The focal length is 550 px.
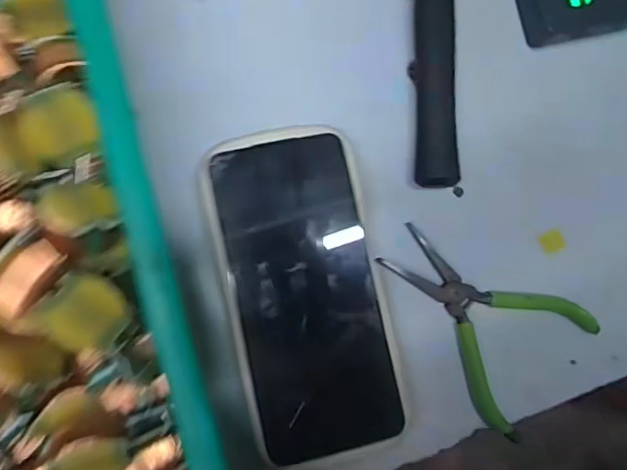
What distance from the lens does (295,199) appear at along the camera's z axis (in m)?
0.277

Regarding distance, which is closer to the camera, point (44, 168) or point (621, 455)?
point (44, 168)

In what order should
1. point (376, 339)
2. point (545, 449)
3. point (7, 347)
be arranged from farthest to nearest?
point (545, 449) > point (376, 339) > point (7, 347)

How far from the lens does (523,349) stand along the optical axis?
1.066ft

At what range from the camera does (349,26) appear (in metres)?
0.304

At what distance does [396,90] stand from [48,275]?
0.649ft

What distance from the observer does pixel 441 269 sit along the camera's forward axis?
295 mm

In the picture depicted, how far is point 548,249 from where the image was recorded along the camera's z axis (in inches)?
11.87

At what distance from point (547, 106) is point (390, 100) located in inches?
6.04

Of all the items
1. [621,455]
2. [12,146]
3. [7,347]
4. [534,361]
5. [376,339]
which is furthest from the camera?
[621,455]

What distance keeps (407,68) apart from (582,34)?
3.96 inches

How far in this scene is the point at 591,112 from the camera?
372mm

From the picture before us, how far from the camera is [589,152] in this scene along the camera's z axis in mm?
376

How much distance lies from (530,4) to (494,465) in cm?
96.0

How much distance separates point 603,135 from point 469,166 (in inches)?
4.00

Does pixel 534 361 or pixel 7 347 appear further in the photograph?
pixel 534 361

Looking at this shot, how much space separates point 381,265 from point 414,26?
13.2 centimetres

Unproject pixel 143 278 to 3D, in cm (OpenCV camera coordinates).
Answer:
(-6.3, 1.6, 20.4)

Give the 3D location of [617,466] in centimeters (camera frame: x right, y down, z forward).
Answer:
(71.6, 54.6, 129.1)

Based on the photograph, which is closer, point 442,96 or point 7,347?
point 7,347

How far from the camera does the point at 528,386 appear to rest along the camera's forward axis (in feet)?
1.068

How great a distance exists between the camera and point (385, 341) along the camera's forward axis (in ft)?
0.915

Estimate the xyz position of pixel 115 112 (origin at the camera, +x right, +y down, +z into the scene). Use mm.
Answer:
(-76, -47, 210)
